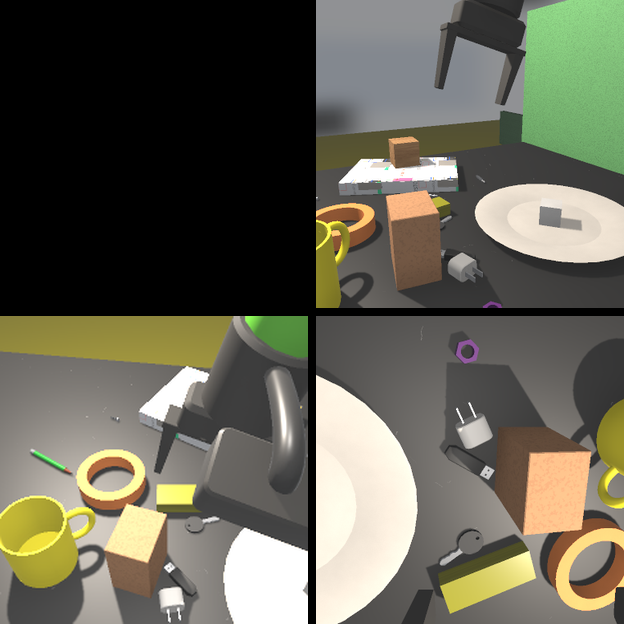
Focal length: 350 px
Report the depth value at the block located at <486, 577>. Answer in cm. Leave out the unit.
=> 36.8
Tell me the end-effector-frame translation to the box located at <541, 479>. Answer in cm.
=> right: 2.4, up: 0.2, forward: 13.7
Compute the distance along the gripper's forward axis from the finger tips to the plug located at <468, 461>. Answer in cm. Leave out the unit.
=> 20.4
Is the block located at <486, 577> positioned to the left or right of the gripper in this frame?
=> left
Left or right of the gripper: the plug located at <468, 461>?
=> left
